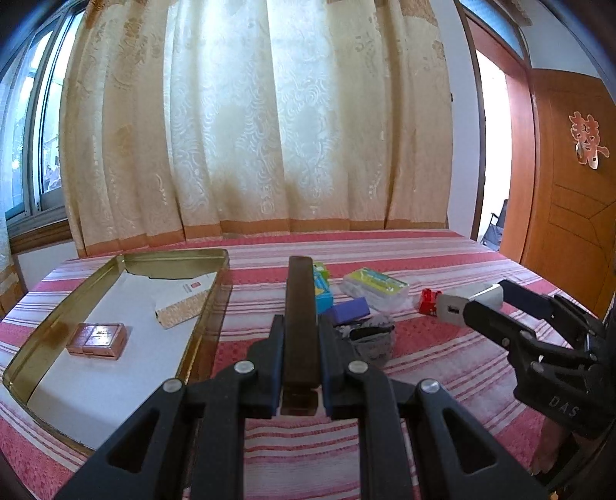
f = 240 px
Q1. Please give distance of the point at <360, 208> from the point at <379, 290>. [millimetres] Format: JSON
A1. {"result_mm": 359}

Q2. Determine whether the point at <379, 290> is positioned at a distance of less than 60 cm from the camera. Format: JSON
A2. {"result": true}

